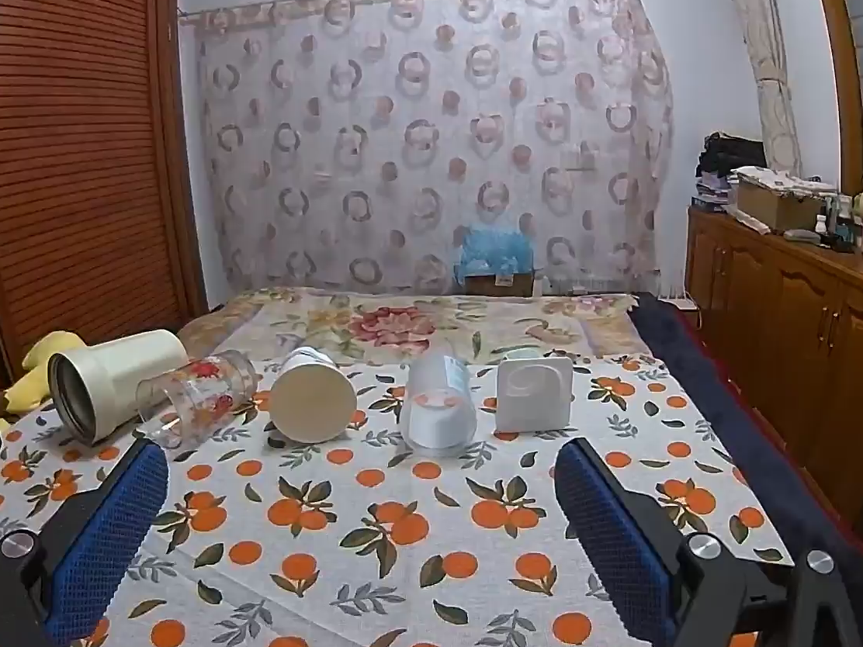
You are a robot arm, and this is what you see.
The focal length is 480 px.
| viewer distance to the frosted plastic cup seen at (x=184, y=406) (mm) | 370 |
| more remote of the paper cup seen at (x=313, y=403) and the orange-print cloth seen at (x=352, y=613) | paper cup |
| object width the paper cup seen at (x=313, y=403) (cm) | 6.9 |
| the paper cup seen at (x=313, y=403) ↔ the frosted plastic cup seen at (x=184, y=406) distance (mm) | 108 |
